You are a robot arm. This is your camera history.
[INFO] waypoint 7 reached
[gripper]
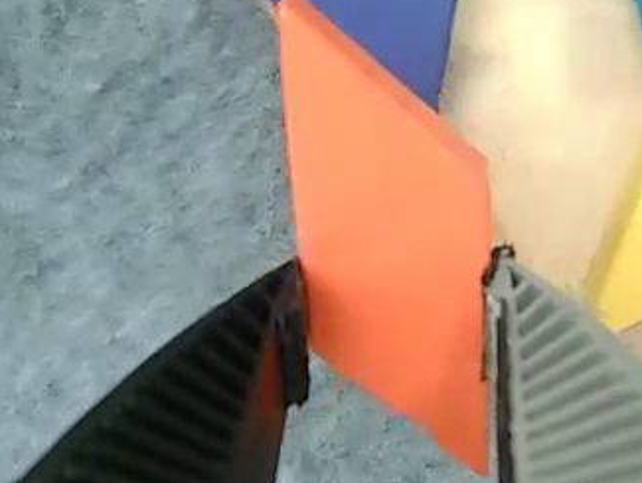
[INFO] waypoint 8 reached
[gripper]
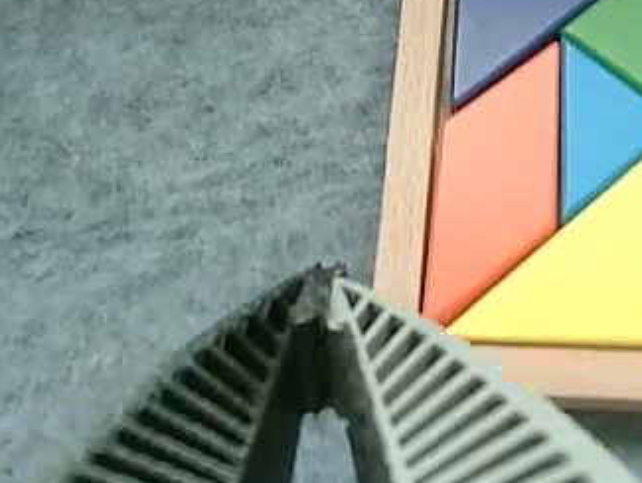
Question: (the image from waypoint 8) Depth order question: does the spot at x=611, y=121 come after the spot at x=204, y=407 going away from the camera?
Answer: Yep.

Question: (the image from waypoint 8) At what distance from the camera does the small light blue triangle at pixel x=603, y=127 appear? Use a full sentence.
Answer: The photo places the small light blue triangle at pixel x=603, y=127 at a depth of 186 mm.

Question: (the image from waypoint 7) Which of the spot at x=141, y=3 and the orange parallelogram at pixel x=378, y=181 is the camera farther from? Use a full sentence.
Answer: Between the spot at x=141, y=3 and the orange parallelogram at pixel x=378, y=181, the greater distance from the camera belongs to the spot at x=141, y=3.

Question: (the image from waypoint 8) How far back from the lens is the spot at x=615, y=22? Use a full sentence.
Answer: The photo places the spot at x=615, y=22 at a depth of 197 mm.

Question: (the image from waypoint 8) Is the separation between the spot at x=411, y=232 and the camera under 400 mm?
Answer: Yep.

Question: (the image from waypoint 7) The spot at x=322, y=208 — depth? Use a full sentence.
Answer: Relative to the camera, the spot at x=322, y=208 sits at a depth of 132 mm.

